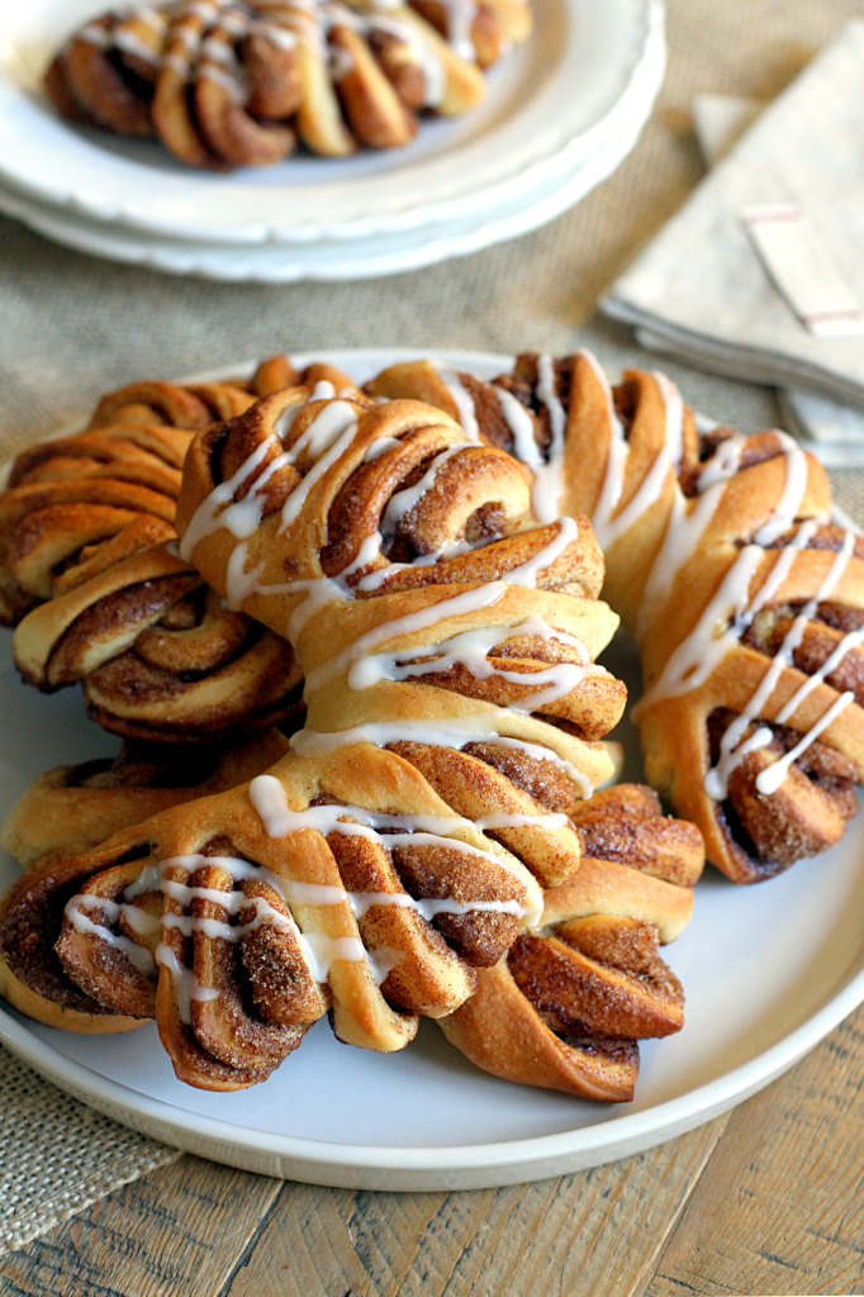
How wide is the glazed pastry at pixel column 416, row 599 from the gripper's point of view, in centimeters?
~9 centimeters

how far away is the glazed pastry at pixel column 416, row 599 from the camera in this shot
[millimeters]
~515 millimeters

